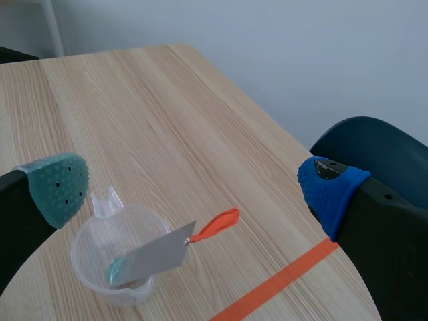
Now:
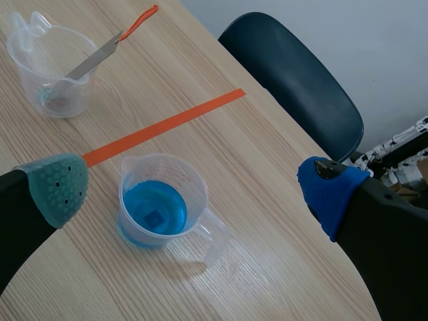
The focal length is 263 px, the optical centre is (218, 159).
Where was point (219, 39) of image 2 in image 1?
[312, 151]
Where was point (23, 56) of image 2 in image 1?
[91, 246]
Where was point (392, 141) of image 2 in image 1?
out of view
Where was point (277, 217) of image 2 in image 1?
out of view
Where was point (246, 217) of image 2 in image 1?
out of view
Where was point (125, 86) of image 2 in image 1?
[203, 243]
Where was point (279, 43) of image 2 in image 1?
[396, 154]
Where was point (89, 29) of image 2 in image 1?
[171, 169]
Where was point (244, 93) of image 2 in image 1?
hidden
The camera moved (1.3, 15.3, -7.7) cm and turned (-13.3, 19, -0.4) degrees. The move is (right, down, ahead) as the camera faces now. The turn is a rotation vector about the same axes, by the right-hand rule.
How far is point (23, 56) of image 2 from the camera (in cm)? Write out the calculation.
Same point in image 1: (91, 246)
Lens distortion: small
Corrected for the turn = (91, 246) rotated by (13.3, -19, 0.4) degrees = (-31, 194)
Disparity in y = 194 − 56 = 138 px
Pixels from centre = 194 − 159 = 35 px
Depth = (focal length × move down − pixels from centre × move ahead) ÷ disparity = (263 × 15.3 − 35 × (-7.7)) ÷ 138 = (4023.9 − (-269.5)) ÷ 138 = 4293.4 ÷ 138 = 31.1 cm
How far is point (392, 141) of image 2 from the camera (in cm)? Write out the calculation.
Same point in image 1: out of view, so can't triangulate
Depth ≈ 159.2 cm
